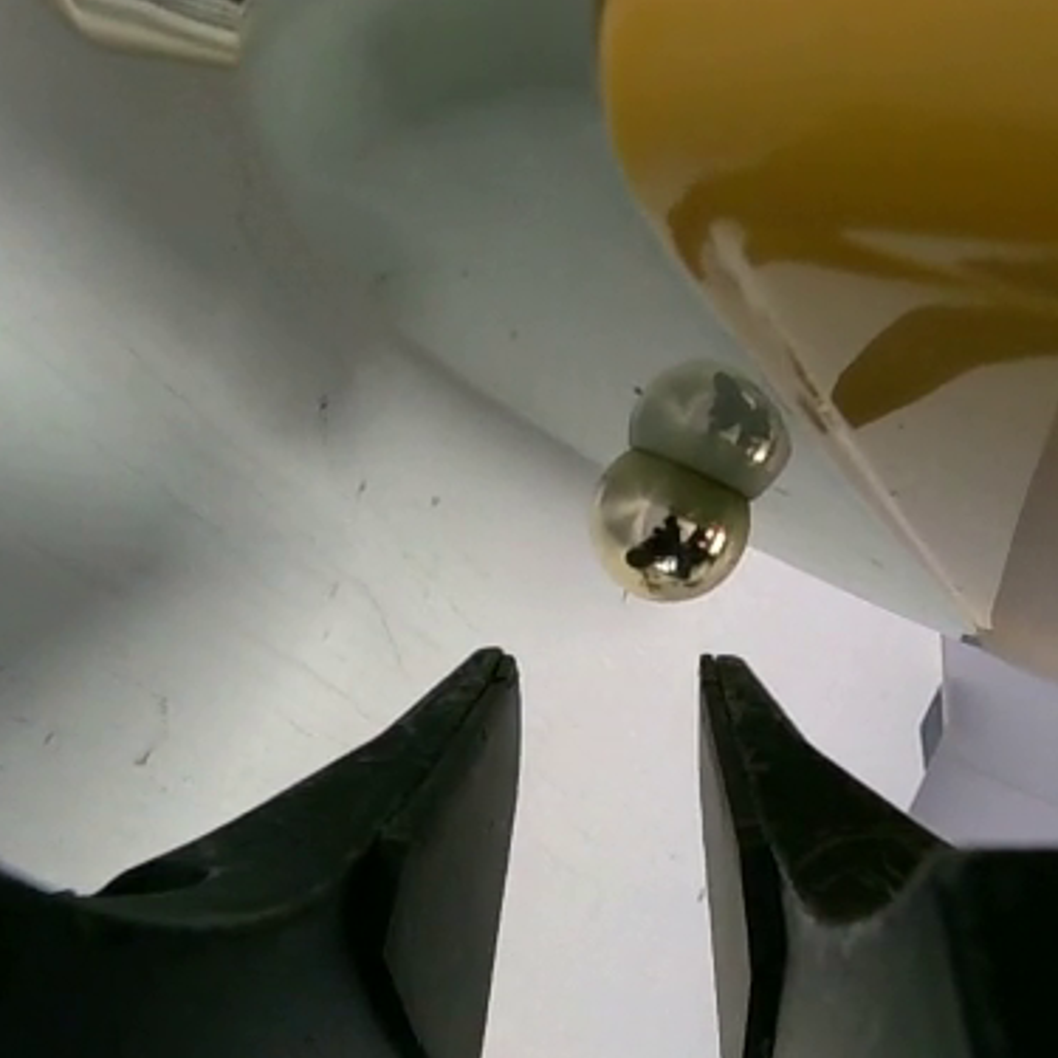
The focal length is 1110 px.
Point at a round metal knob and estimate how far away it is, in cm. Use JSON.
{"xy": [672, 529], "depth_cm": 14.7}
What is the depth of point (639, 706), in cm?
32.3
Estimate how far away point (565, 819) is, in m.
0.31
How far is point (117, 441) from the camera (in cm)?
14.5
